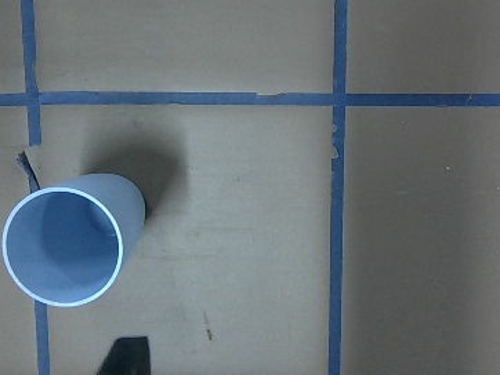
Forward distance along the gripper's axis, fingertips to the cup at (71, 232)? Give it in cm. Digits only.
32.7

For alignment with the cup at (71, 232), is a rightward move of the end effector required? (Y/N)
N

